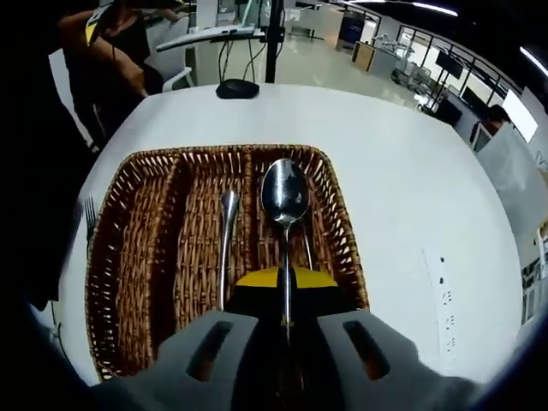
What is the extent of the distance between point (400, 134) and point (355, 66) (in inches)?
201.52

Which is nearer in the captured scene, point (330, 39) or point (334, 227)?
point (334, 227)

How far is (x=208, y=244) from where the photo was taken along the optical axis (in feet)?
0.541

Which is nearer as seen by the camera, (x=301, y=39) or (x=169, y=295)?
(x=169, y=295)

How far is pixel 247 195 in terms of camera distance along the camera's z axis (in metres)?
0.153

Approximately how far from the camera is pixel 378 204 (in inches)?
8.68

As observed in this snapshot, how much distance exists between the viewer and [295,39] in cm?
449.4

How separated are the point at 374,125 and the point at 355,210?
237mm

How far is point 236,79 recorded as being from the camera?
0.354m

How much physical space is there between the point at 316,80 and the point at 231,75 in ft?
4.707

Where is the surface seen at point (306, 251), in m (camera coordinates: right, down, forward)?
(0.022, 0.060, 0.170)

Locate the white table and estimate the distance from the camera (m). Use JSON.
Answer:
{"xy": [402, 187], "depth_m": 0.242}

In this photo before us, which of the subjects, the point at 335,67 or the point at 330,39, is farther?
the point at 330,39

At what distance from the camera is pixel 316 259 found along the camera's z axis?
16.5 cm

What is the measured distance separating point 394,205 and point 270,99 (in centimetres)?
31.5

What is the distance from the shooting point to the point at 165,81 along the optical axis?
60.4 cm

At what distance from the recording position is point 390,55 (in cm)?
302.1

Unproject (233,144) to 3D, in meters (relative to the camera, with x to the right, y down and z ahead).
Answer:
(-0.077, -0.071, 0.264)
